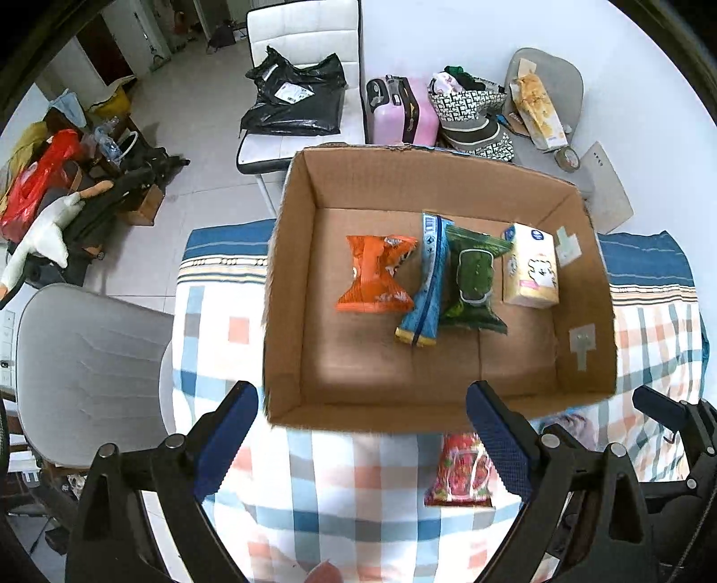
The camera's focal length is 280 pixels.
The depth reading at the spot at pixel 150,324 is 507 millimetres.
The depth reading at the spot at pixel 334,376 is 278 millimetres.
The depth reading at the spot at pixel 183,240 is 1124 millimetres.
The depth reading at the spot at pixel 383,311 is 296 millimetres.
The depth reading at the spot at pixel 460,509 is 238 millimetres.
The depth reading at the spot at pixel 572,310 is 259 millimetres.
